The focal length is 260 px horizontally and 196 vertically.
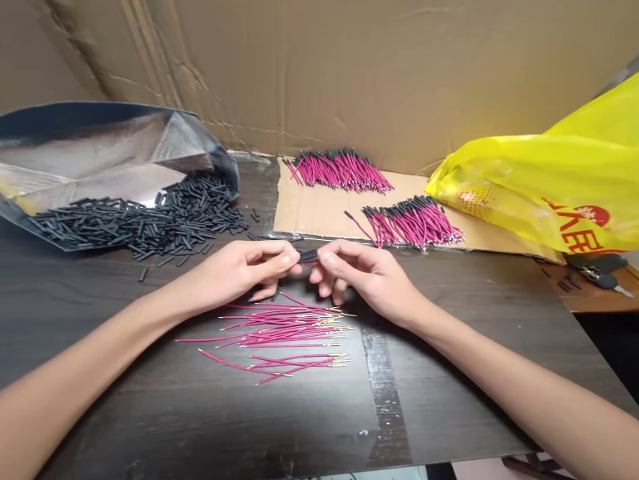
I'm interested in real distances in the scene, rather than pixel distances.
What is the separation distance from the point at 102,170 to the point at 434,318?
1.319ft

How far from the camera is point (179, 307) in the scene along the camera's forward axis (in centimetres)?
19.8

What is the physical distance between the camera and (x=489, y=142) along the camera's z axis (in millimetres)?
359

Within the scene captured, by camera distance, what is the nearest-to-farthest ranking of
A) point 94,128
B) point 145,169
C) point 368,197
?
point 94,128
point 145,169
point 368,197

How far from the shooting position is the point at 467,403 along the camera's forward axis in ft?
0.698

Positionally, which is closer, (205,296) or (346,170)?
(205,296)

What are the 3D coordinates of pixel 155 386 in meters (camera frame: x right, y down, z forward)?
(-0.131, 0.157, 0.202)

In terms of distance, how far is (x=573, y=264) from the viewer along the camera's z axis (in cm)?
38.0

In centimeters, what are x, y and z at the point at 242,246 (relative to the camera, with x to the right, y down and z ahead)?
(-6.9, 0.8, 24.0)

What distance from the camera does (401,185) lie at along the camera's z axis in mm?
446

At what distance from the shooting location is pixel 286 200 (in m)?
0.385

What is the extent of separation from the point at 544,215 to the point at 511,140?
13.5cm

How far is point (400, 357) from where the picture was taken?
9.38 inches

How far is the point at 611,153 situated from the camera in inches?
8.58

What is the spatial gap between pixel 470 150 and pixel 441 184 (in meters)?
0.069

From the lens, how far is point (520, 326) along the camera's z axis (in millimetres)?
274

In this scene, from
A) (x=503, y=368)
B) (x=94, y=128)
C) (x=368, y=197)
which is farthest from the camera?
(x=368, y=197)

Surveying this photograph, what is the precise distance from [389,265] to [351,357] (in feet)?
0.401

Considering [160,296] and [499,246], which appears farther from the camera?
[499,246]

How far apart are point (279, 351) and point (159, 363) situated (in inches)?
3.92

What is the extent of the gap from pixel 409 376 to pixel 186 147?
1.379ft

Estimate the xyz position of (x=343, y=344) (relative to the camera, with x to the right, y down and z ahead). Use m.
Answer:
(0.023, 0.135, 0.241)

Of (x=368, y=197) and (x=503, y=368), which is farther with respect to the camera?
(x=368, y=197)
